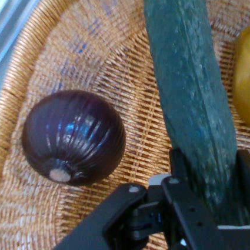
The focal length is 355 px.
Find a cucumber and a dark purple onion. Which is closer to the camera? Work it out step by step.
Cucumber: pixel (191, 85), depth ≈ 16.8 cm
Dark purple onion: pixel (74, 137), depth ≈ 25.2 cm
Comparison: 16.8 < 25.2
Closer to the camera: cucumber
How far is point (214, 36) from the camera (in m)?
0.325
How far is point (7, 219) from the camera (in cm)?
29.2
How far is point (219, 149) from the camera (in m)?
0.165
